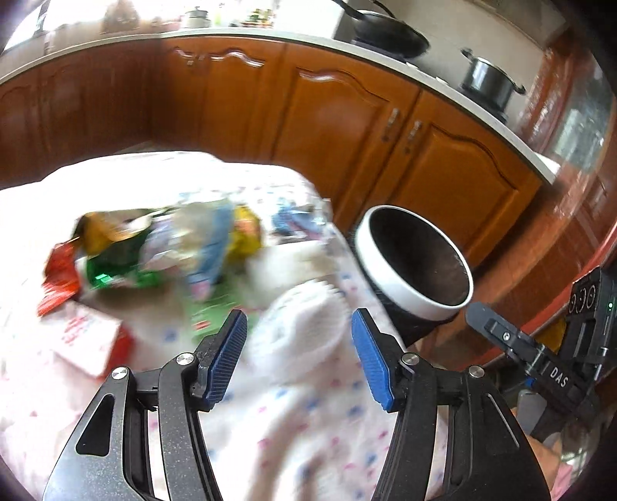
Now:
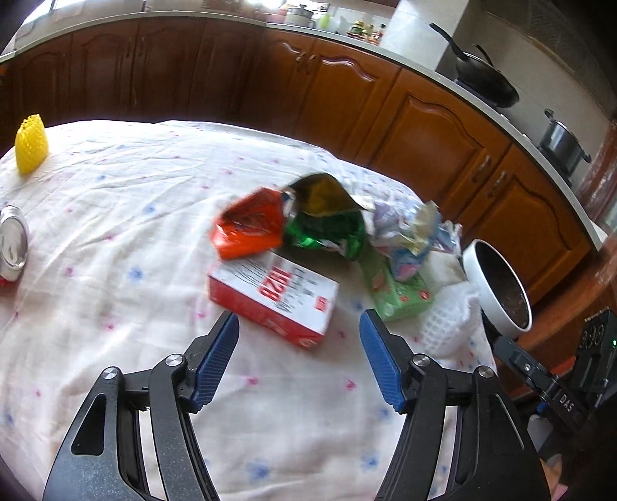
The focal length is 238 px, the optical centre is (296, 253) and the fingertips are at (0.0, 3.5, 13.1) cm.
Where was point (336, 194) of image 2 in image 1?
[102, 231]
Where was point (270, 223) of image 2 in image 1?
[71, 273]
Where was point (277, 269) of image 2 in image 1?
[75, 317]
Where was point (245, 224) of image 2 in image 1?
[57, 279]
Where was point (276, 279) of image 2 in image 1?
[71, 328]
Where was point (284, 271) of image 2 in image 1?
[79, 318]
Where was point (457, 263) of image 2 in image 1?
[327, 250]
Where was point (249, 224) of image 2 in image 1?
[59, 278]
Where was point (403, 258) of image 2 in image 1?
[187, 277]
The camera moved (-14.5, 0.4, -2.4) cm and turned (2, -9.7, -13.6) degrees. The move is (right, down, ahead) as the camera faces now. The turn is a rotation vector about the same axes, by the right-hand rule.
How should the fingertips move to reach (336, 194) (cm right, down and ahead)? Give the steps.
Match in image 1: (102, 231)
Lens distortion: too large to triangulate
Depth ≈ 18.3 cm
Right of the camera ≈ 3.2 cm
Down from the camera ≈ -4.7 cm
From the fingertips = (right, down, depth) - fingertips = (3.2, -4.7, 18.3) - (0.0, 3.5, 13.1) = (3.2, -8.2, 5.2) cm
Between the fingers? no
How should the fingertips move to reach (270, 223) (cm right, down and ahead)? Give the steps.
Match in image 1: (71, 273)
Lens distortion: too large to triangulate
Depth ≈ 18.8 cm
Right of the camera = (x - centre x) * depth / focal length = (270 - 296) * 18.8 / 238 = -2.1 cm
Down from the camera = (y - centre y) * depth / focal length = (223 - 253) * 18.8 / 238 = -2.4 cm
From the fingertips = (right, down, depth) - fingertips = (-2.1, -2.4, 18.8) - (0.0, 3.5, 13.1) = (-2.1, -5.9, 5.7) cm
Between the fingers? no
